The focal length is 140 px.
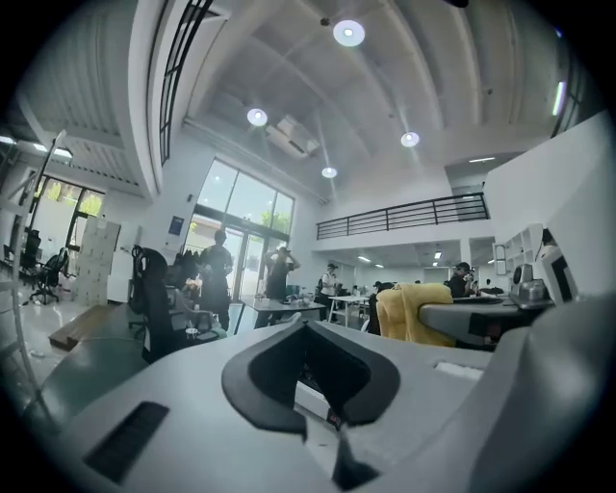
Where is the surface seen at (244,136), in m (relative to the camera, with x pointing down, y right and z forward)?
(-3.686, -2.016, 3.881)

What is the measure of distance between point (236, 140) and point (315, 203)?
412.6 centimetres

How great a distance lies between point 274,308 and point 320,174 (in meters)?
5.933

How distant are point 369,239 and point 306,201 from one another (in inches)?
124.79

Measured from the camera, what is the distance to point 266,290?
2.308 metres

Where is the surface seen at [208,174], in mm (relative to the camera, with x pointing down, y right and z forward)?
(-2276, -3026, 3725)

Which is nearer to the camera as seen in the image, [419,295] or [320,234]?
[419,295]

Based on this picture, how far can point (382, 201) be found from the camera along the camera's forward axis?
15.062ft

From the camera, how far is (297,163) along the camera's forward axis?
17.891 ft

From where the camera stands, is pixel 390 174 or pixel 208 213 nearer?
pixel 208 213

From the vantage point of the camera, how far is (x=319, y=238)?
249.58 inches

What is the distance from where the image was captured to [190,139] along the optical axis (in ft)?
9.981

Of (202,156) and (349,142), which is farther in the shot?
(349,142)

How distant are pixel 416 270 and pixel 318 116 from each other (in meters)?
6.494

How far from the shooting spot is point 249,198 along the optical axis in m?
4.731

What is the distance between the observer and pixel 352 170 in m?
5.710

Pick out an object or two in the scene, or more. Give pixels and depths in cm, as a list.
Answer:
- cloth [414,313]: 14.2 cm

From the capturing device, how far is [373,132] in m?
3.865
